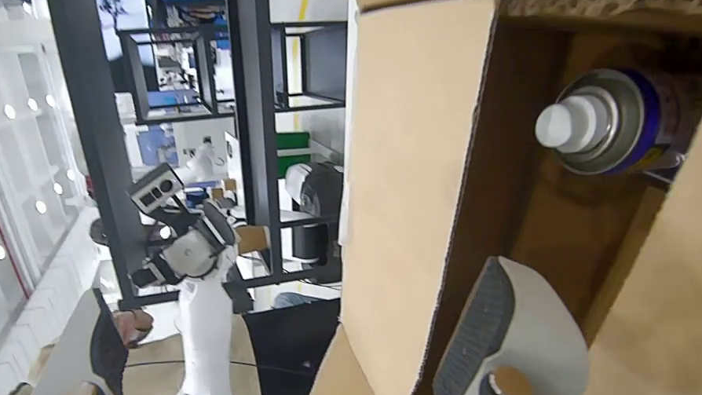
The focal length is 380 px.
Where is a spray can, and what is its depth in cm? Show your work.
Position in the image: (613, 122)
Edges: (619, 69), (619, 173)
Size in the image = 173 - 69 = 104 px
Real size: about 4.1 cm
Distance = focal length * real size / size in the image = 380 * 4.1 / 104 = 15.0 cm
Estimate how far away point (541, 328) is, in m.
0.08
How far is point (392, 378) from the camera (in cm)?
23.6
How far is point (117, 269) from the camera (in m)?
0.75
